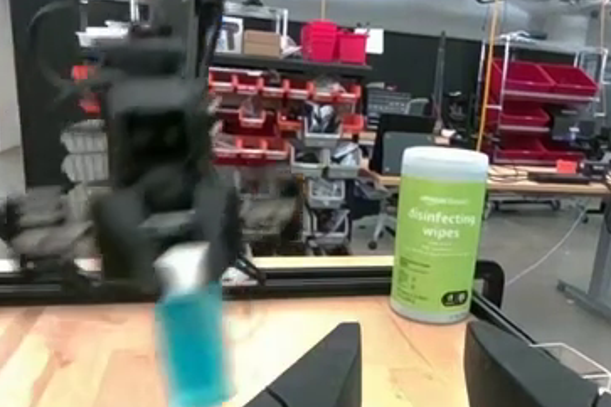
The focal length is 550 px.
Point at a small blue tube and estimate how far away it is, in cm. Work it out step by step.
Position in the image: (185, 311)
Endpoints: (158, 354), (224, 346)
Size in the image = √((224 - 158)² + (354 - 346)²) = 66 px
Real size ≈ 3.5 cm
Depth = focal length × real size / size in the image = 550 × 3.5 / 66 = 29.2 cm
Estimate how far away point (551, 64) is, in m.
5.14
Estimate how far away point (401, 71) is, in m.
5.11
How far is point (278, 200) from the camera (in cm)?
38.8
